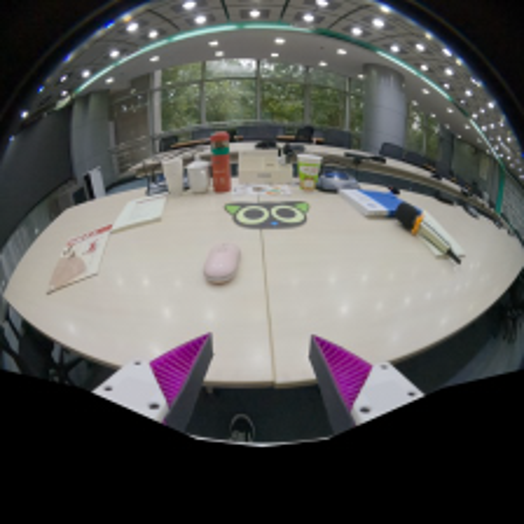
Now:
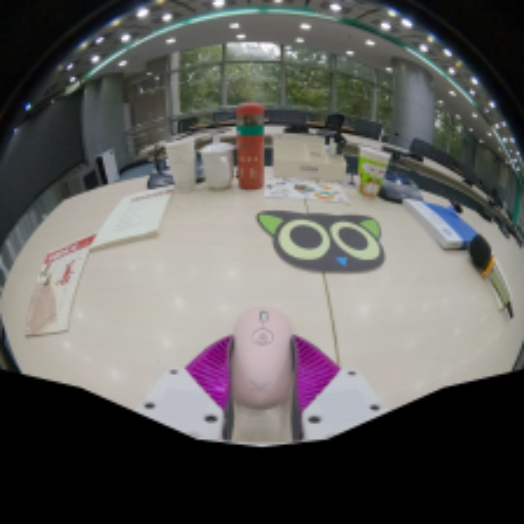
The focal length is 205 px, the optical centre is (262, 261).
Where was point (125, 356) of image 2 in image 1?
[144, 273]
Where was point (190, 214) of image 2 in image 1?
[181, 208]
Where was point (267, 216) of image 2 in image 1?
[231, 205]
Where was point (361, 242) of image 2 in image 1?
[290, 214]
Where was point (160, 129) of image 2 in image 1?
[142, 148]
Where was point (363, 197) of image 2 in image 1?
[303, 191]
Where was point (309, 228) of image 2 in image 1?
[257, 209]
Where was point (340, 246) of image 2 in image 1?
[275, 217]
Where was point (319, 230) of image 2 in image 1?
[263, 210]
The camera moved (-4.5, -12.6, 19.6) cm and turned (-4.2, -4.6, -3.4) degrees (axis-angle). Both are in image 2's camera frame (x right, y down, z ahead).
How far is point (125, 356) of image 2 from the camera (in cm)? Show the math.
Same point in image 1: (144, 273)
Lens distortion: too large to triangulate
Depth ≈ 17.6 cm
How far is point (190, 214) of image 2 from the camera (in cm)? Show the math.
Same point in image 1: (181, 208)
Lens distortion: too large to triangulate
Depth ≈ 40.8 cm
